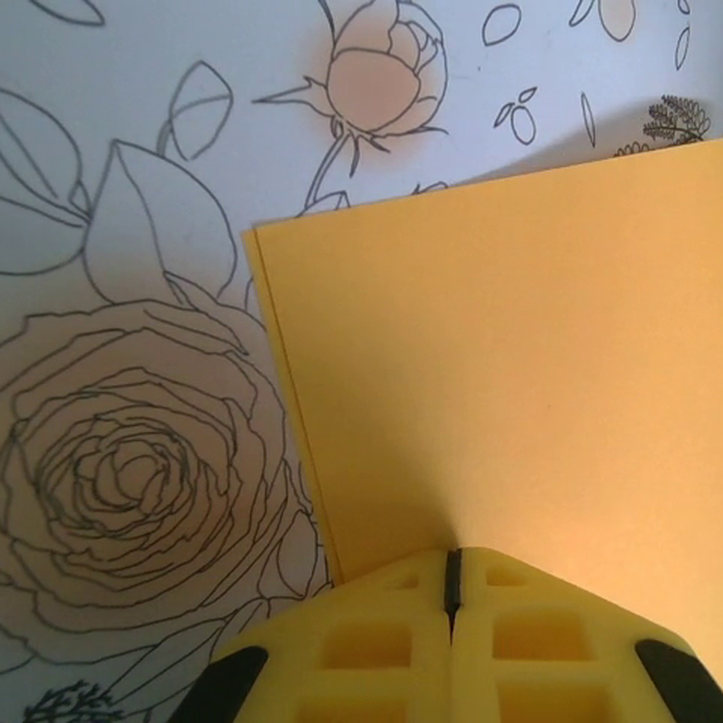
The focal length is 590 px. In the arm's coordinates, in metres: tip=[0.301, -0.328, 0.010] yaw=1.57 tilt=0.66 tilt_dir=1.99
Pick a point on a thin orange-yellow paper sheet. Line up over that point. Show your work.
Thin orange-yellow paper sheet: at (517, 357)
Where the gripper would land: (446, 575)
Gap right in the image ≈ 0.014 m
Gap up in the image ≈ 0.034 m
Image right, in the arm's axes = (cos(yaw), sin(yaw)) = (cos(1.57), sin(1.57)) = (0.001, 1.000)
Image up, in the arm's axes = (-sin(yaw), cos(yaw)) = (-1.000, 0.001)
Move = gap right × image right + gap up × image up = 0.014 × (0.001, 1.000) + 0.034 × (-1.000, 0.001) = (-0.034, 0.014) m
New position = tip + move = (0.301, -0.328) + (-0.034, 0.014) = (0.267, -0.314) m
Length of the move = √((-0.034)² + 0.014²) = 0.037 m
Lined up to begin with (within 0.02 m)? 0.037 ≥ 0.02, so no
